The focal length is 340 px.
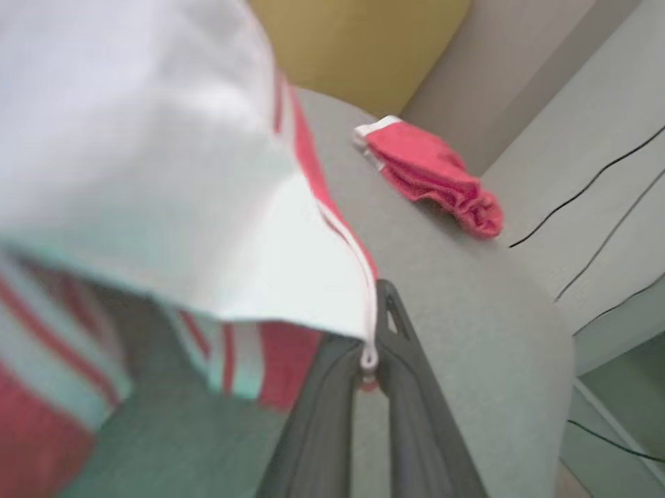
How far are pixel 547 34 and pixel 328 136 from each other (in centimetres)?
58.2

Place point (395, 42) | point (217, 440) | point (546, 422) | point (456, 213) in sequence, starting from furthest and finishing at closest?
point (395, 42) > point (456, 213) > point (546, 422) > point (217, 440)

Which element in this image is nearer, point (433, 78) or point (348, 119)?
point (348, 119)

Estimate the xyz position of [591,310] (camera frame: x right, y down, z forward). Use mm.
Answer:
(695, 166, 828)

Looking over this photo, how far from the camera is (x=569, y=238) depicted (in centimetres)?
86.3

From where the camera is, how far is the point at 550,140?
84.4 cm

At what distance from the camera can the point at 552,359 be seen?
0.306 meters

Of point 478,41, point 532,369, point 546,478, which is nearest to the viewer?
point 546,478

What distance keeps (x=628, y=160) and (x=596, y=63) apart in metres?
0.247

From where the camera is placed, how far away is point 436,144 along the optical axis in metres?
0.359

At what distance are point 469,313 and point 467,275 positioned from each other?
5.1 centimetres

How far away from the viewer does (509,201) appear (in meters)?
0.930

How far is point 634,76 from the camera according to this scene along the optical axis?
710 millimetres

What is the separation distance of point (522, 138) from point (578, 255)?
35.6cm

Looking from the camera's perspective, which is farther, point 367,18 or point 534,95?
point 534,95

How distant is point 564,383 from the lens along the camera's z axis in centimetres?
29.3

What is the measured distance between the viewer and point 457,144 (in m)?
0.747

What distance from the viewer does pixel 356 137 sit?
351 mm

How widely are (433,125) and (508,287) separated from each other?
0.537 m

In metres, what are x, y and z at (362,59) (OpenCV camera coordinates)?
(0.053, -0.330, 0.594)

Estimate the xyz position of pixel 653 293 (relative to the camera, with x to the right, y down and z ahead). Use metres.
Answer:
(0.787, 0.108, 0.731)

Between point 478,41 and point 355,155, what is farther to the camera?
point 478,41

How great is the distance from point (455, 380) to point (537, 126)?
908mm
